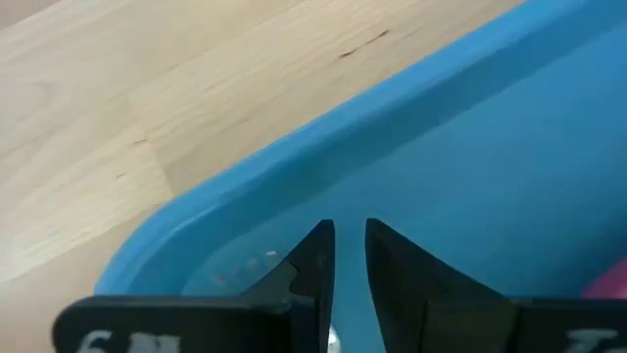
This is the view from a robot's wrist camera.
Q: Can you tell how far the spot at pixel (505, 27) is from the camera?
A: 115 mm
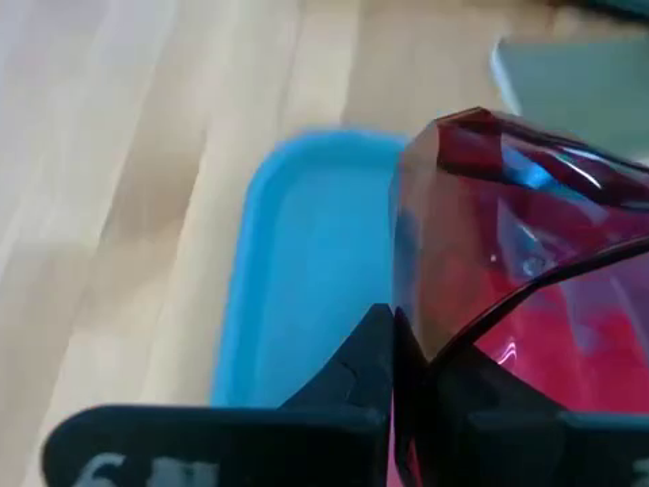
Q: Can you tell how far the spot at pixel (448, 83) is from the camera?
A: 367 mm
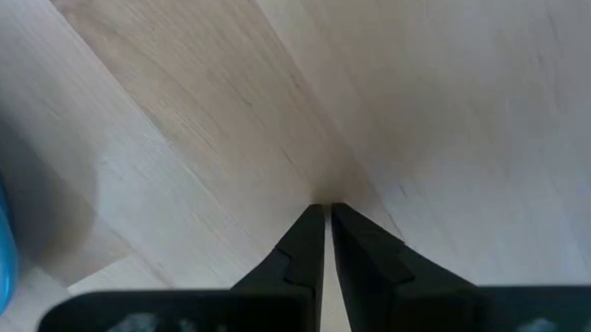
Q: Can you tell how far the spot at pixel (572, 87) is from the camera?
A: 84 mm
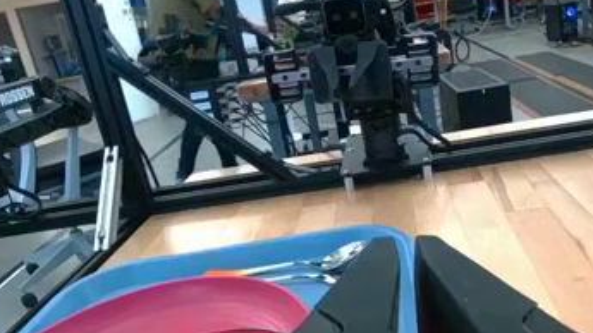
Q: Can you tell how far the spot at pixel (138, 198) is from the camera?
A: 880 mm
